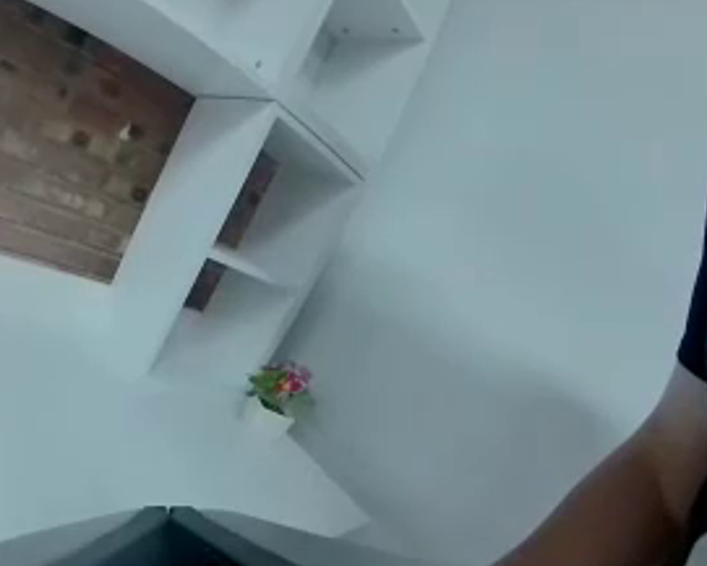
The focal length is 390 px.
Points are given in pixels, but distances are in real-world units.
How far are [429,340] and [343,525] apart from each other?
1.435 ft

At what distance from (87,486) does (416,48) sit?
3.183 ft

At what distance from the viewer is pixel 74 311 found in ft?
2.062

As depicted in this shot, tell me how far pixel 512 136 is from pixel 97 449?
3.289 feet

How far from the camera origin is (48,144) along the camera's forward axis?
0.563 metres

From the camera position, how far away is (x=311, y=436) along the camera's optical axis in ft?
3.136

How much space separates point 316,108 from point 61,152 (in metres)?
0.587

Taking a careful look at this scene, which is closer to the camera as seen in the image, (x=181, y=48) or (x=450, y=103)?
(x=181, y=48)

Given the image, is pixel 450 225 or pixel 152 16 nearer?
pixel 152 16

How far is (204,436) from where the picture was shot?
56.0 cm

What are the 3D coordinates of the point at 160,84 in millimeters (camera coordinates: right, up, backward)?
(-362, 429, -710)

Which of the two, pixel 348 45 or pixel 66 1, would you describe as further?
pixel 348 45

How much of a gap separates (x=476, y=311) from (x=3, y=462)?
0.860 meters

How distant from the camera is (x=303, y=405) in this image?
697 millimetres

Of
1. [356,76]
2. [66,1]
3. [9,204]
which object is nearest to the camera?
[66,1]

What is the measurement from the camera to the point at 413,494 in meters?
0.826

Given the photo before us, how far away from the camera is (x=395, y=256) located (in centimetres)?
98.5

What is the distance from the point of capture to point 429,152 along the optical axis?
3.309 ft

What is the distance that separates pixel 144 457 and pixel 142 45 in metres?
0.630

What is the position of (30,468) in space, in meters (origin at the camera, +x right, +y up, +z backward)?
(-0.303, -0.193, -0.274)

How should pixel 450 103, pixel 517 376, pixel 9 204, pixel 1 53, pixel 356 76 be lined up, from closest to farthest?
pixel 1 53 < pixel 9 204 < pixel 517 376 < pixel 356 76 < pixel 450 103

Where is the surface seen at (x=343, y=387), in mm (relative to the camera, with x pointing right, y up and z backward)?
(-16, -246, -958)

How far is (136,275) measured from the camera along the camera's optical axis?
0.655 meters
